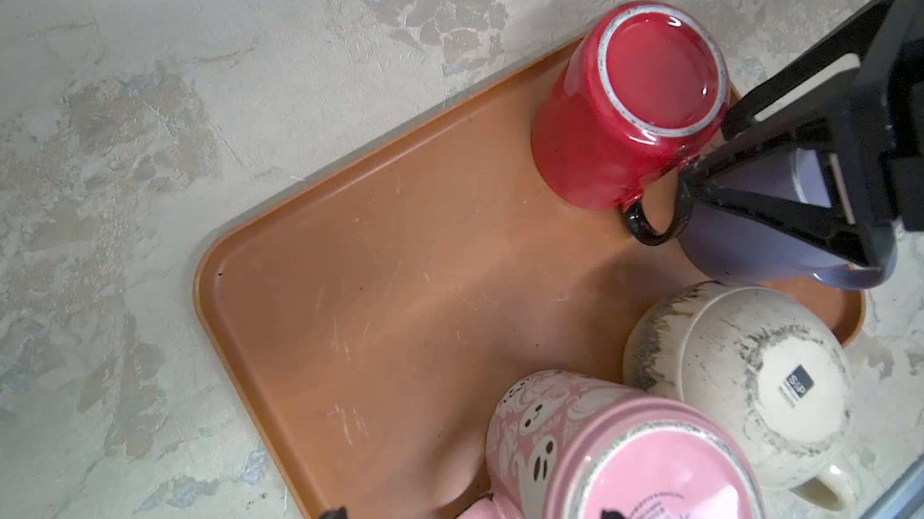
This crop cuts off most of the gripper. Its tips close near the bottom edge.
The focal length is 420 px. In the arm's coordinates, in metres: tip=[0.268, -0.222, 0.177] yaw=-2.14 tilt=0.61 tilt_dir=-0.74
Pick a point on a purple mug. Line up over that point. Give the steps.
Purple mug: pixel (731, 247)
Going straight down, the gripper lands at: (436, 385)
Error right in the picture ≈ 0.178 m
Error up in the picture ≈ 0.077 m
Picture right, in the arm's axes = (cos(yaw), sin(yaw)) = (cos(-2.14), sin(-2.14)) = (-0.539, -0.842)
Picture up, in the arm's axes = (-sin(yaw), cos(yaw)) = (0.842, -0.539)
Move = error right * picture right + error up * picture up = 0.178 * (-0.539, -0.842) + 0.077 * (0.842, -0.539) = (-0.031, -0.191) m
Target = tip + move = (0.268, -0.222) + (-0.031, -0.191) = (0.237, -0.413) m
Distance to move = sqrt((-0.031)^2 + (-0.191)^2) = 0.193 m
Already lined up (within 0.02 m)? 0.193 >= 0.02, so no
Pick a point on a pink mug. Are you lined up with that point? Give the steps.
Pink mug: pixel (590, 447)
Going straight down, the gripper lands at: (436, 385)
Error right in the picture ≈ 0.048 m
Error up in the picture ≈ -0.005 m
Picture right, in the arm's axes = (cos(yaw), sin(yaw)) = (cos(-2.14), sin(-2.14)) = (-0.539, -0.842)
Picture up, in the arm's axes = (-sin(yaw), cos(yaw)) = (0.842, -0.539)
Move = error right * picture right + error up * picture up = 0.048 * (-0.539, -0.842) + (-0.005) * (0.842, -0.539) = (-0.030, -0.038) m
Target = tip + move = (0.268, -0.222) + (-0.030, -0.038) = (0.238, -0.260) m
Distance to move = sqrt((-0.030)^2 + (-0.038)^2) = 0.048 m
Lined up (within 0.02 m)? 0.048 >= 0.02, so no
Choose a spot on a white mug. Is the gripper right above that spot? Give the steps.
White mug: pixel (727, 348)
Going straight down, the gripper lands at: (436, 385)
Error right in the picture ≈ 0.132 m
Error up in the picture ≈ 0.024 m
Picture right, in the arm's axes = (cos(yaw), sin(yaw)) = (cos(-2.14), sin(-2.14)) = (-0.539, -0.842)
Picture up, in the arm's axes = (-sin(yaw), cos(yaw)) = (0.842, -0.539)
Move = error right * picture right + error up * picture up = 0.132 * (-0.539, -0.842) + 0.024 * (0.842, -0.539) = (-0.051, -0.124) m
Target = tip + move = (0.268, -0.222) + (-0.051, -0.124) = (0.217, -0.346) m
Distance to move = sqrt((-0.051)^2 + (-0.124)^2) = 0.134 m
Lined up (within 0.02 m)? 0.134 >= 0.02, so no
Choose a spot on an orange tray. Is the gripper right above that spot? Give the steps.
Orange tray: pixel (424, 280)
Going straight down, the gripper lands at: (436, 385)
Error right in the picture ≈ -0.009 m
Error up in the picture ≈ 0.060 m
Picture right, in the arm's axes = (cos(yaw), sin(yaw)) = (cos(-2.14), sin(-2.14)) = (-0.539, -0.842)
Picture up, in the arm's axes = (-sin(yaw), cos(yaw)) = (0.842, -0.539)
Move = error right * picture right + error up * picture up = -0.009 * (-0.539, -0.842) + 0.060 * (0.842, -0.539) = (0.055, -0.025) m
Target = tip + move = (0.268, -0.222) + (0.055, -0.025) = (0.323, -0.247) m
Distance to move = sqrt(0.055^2 + (-0.025)^2) = 0.060 m
Lined up (within 0.02 m)? 0.060 >= 0.02, so no
